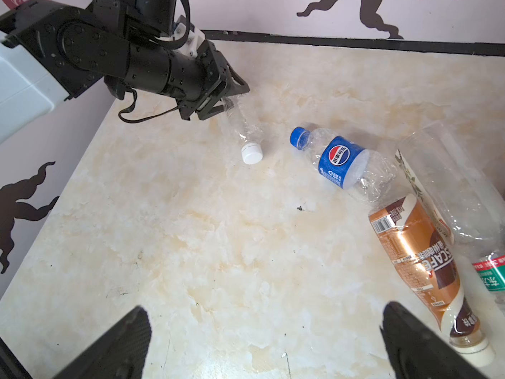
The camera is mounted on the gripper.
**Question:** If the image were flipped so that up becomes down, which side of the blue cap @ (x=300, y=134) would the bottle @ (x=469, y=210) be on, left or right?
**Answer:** right

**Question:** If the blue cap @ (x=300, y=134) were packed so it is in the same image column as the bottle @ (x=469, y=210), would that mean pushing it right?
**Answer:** yes

